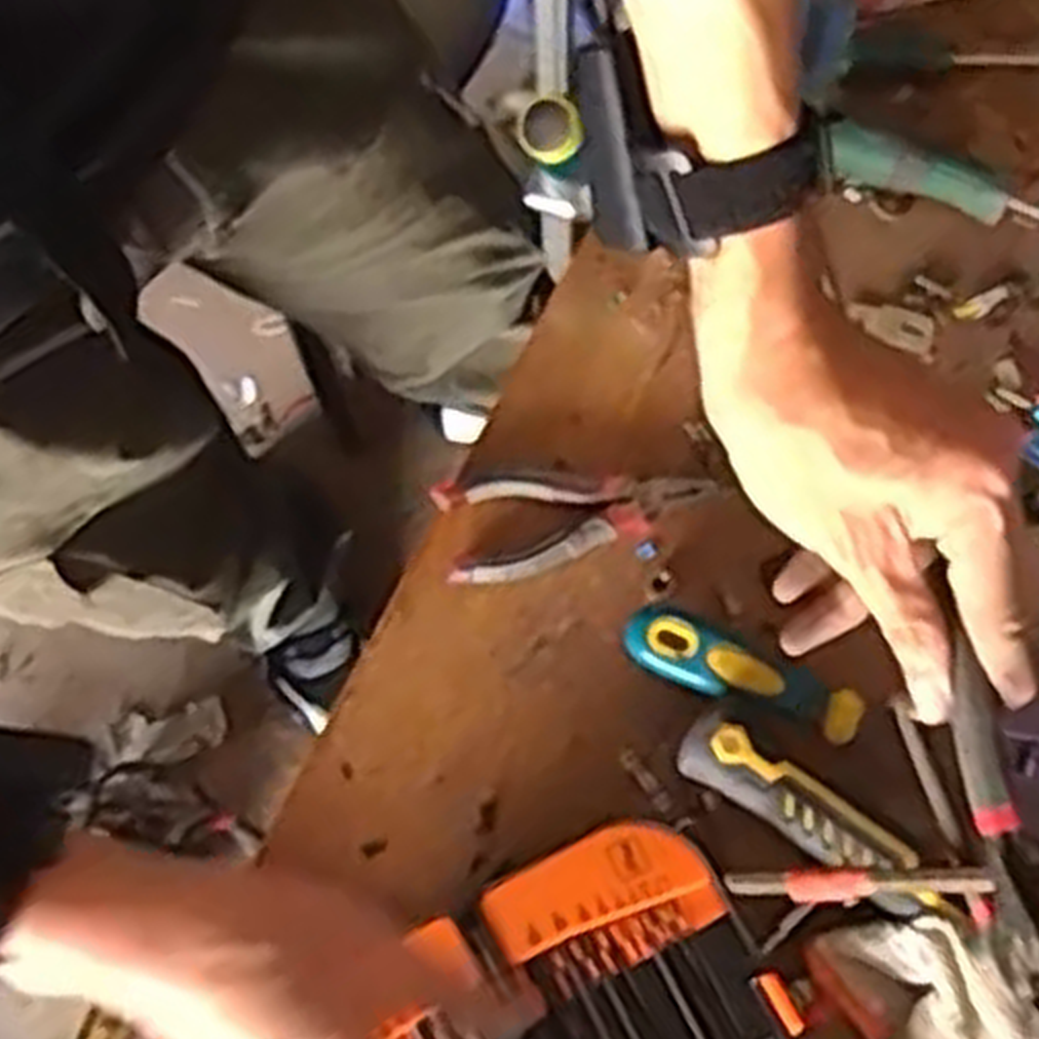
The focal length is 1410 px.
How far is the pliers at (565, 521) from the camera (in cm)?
67.5
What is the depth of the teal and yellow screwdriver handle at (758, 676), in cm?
64.0
